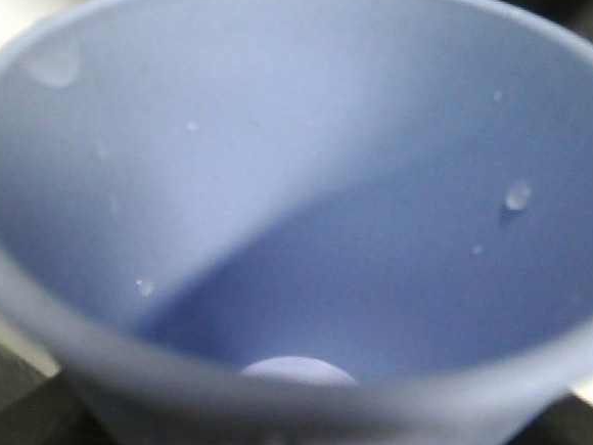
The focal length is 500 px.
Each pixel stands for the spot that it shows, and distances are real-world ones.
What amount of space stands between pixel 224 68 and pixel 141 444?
0.059 meters

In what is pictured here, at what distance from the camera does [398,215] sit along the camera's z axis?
0.333 ft

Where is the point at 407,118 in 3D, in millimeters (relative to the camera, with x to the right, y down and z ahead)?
(20, -19, 90)

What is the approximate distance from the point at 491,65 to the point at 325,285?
0.206 ft

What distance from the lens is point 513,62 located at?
0.248ft

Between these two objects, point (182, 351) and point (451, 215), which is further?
point (182, 351)

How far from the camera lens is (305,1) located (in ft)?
0.276

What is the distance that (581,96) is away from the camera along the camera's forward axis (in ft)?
0.224

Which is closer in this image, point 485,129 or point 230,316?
point 485,129

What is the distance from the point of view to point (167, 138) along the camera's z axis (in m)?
0.088

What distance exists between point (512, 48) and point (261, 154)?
0.155 feet

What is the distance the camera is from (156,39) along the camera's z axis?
78 millimetres

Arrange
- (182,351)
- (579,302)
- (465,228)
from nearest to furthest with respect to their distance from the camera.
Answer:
(579,302) < (465,228) < (182,351)

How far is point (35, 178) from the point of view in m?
0.070

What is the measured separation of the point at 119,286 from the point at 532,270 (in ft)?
0.230

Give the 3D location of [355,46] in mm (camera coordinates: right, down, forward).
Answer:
(10, -30, 86)

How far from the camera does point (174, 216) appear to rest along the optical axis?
96 mm

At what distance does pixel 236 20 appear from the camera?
0.083 m

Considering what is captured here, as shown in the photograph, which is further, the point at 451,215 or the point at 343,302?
the point at 343,302

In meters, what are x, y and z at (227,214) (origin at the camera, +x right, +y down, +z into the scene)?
(-0.014, -0.002, 0.104)

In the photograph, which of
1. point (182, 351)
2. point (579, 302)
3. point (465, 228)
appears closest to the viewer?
point (579, 302)

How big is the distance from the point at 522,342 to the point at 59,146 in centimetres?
7.8

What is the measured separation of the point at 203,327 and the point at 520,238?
0.071m
